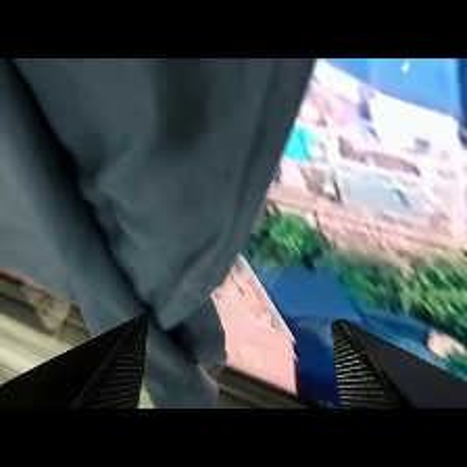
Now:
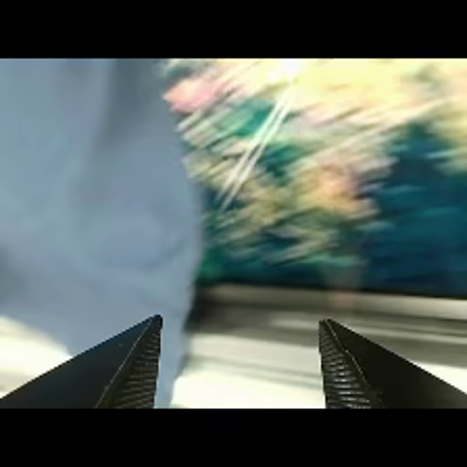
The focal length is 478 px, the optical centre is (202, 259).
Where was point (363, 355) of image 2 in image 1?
on the gripper
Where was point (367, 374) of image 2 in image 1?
on the gripper
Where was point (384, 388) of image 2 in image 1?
on the gripper
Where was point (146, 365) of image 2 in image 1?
on the gripper
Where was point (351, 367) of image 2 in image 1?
on the gripper
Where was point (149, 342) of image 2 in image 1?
on the gripper
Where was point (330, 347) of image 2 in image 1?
on the gripper
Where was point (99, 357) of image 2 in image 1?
on the gripper
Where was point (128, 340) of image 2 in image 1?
on the gripper
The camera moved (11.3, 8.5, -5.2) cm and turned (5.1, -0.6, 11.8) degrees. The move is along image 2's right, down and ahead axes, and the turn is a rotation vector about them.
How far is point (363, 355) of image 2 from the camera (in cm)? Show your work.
Match in image 1: it moves with the camera, so can't triangulate
Depth: about 13.0 cm
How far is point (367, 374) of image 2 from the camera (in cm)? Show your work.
Match in image 1: it moves with the camera, so can't triangulate
Depth: about 12.3 cm
